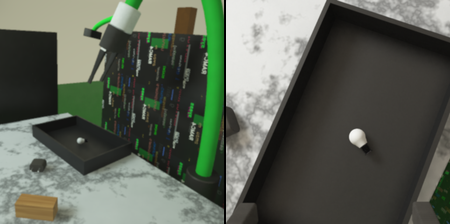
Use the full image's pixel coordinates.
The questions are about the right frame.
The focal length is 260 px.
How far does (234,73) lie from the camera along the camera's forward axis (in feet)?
1.293

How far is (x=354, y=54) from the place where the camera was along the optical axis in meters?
0.365

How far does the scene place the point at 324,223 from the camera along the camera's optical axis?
0.339 meters

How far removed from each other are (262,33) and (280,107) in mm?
137

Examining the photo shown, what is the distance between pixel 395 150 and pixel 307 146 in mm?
119

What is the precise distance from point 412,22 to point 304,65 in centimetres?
16.5

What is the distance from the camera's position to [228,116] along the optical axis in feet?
1.189

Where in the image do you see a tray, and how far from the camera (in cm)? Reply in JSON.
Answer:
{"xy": [346, 95], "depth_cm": 35.9}

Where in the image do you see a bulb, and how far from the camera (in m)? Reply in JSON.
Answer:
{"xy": [359, 140], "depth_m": 0.328}

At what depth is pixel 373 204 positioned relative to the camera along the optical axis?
333 mm

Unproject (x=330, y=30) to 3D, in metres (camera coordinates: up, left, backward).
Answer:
(0.117, 0.011, -0.376)

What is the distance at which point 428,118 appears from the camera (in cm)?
33.6

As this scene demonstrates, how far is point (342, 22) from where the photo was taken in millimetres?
375

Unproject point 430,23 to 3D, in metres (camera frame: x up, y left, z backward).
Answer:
(0.124, -0.129, -0.357)

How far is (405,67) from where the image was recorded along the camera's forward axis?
0.351m

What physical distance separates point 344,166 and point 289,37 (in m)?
0.204
